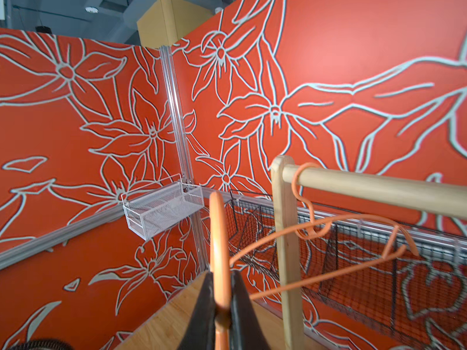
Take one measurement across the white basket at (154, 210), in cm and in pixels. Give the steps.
Actual size: about 28.0 cm
Edges: (126, 219), (203, 198)
Size in the image = sqrt((203 - 126)^2 + (219 - 198)^2) = 80 px
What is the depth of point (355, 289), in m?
0.525
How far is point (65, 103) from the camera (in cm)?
57.4
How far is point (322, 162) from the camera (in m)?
0.486
